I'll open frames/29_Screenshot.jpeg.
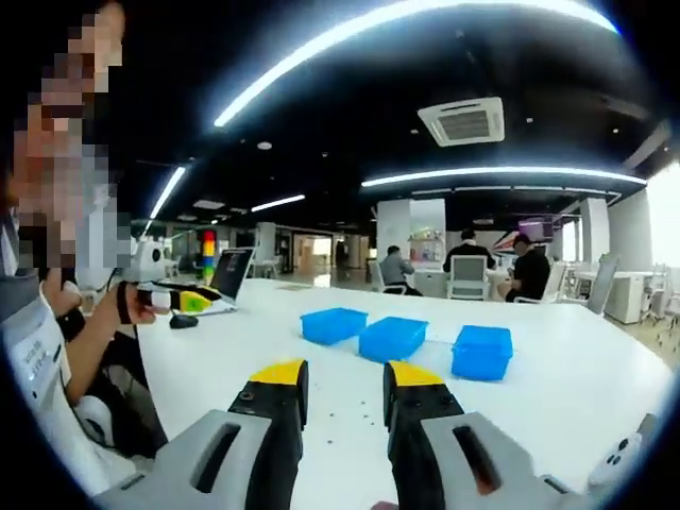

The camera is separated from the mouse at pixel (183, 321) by 53 centimeters.
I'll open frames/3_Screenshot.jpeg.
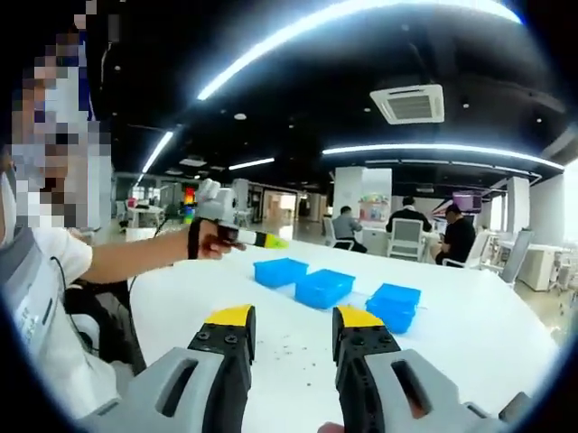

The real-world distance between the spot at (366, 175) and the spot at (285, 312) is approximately 428 centimeters.
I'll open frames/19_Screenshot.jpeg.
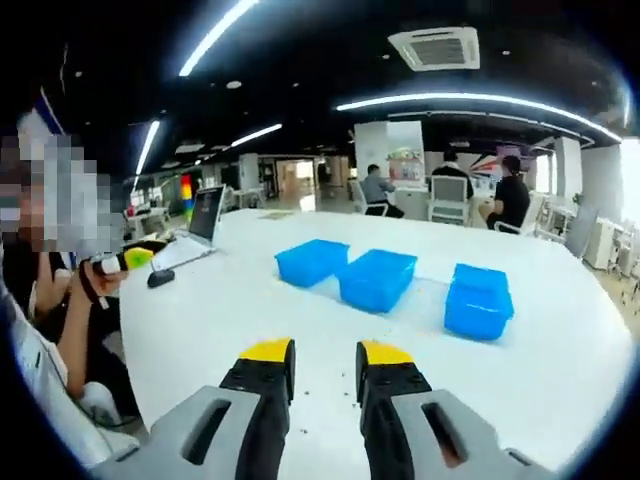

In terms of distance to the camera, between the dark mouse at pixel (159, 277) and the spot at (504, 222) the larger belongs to the spot at (504, 222).
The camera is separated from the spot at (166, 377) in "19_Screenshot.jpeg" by 20 centimeters.
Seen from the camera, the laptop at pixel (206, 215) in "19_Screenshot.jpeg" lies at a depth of 79 centimeters.
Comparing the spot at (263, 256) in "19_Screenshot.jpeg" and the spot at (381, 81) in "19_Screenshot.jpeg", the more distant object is the spot at (381, 81) in "19_Screenshot.jpeg".
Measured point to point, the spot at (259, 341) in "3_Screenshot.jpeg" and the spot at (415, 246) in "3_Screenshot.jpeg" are 256 centimeters apart.
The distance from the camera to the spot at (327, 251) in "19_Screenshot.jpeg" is 61 centimeters.
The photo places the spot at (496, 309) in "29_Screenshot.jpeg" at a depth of 78 centimeters.
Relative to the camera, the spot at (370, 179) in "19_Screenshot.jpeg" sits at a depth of 294 centimeters.
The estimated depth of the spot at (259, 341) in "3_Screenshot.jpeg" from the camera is 30 centimeters.
